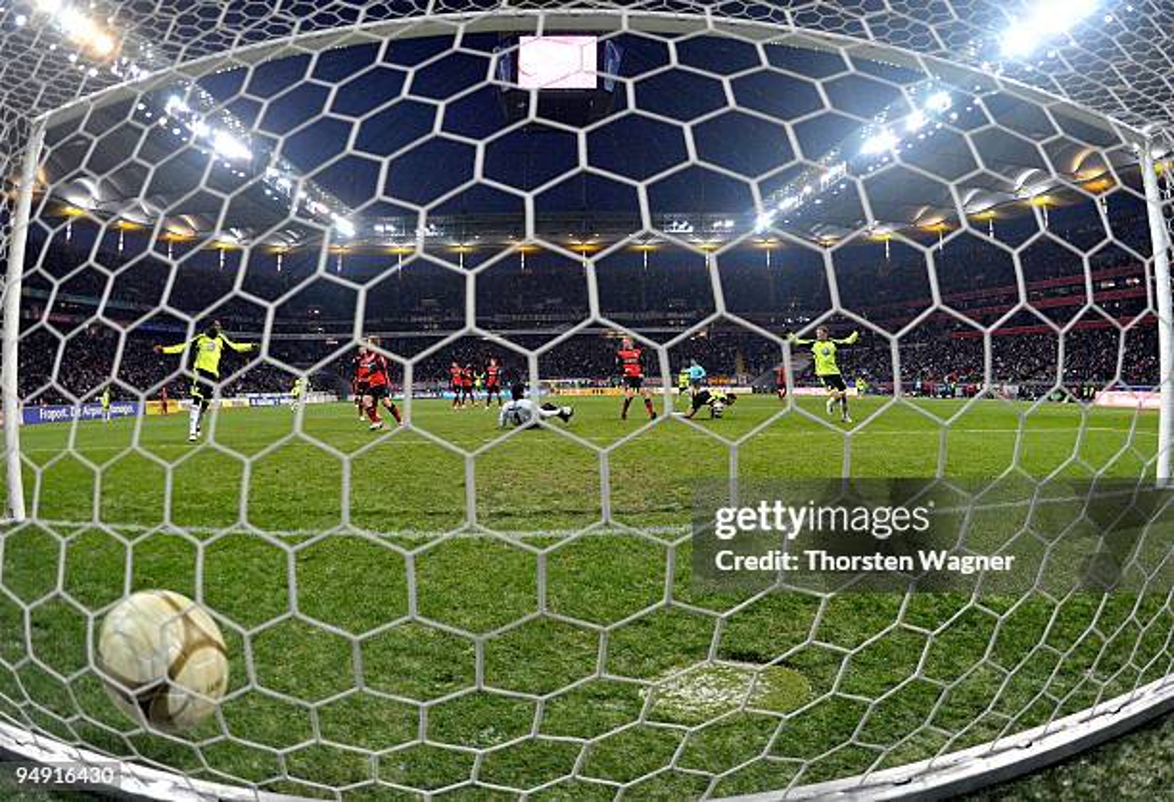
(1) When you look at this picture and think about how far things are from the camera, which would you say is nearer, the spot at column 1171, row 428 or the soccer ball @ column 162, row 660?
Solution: The soccer ball @ column 162, row 660.
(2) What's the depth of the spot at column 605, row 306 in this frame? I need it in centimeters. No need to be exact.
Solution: 105 centimeters.
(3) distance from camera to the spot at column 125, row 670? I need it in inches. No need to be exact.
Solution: 48 inches.
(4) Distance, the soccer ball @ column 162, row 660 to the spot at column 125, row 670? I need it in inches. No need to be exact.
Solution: 3 inches.
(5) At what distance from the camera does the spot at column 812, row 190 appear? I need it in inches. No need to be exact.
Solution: 47 inches.
